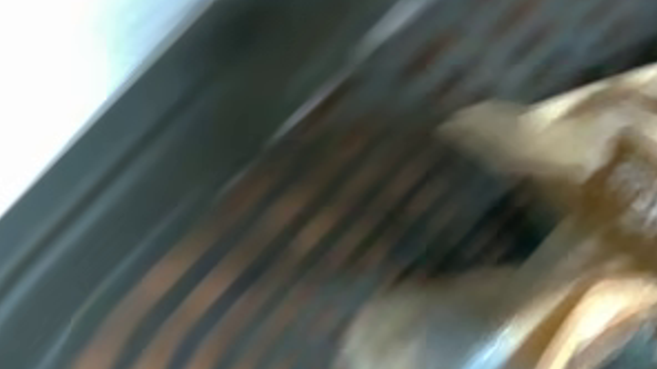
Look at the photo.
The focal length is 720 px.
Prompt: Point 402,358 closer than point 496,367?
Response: no

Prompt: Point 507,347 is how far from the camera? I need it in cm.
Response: 23.5cm

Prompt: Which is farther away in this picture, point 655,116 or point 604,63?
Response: point 604,63

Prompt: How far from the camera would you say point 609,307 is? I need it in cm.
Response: 22.9cm

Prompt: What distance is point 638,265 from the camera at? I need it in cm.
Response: 23.4cm

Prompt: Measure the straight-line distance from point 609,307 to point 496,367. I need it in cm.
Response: 4.3cm

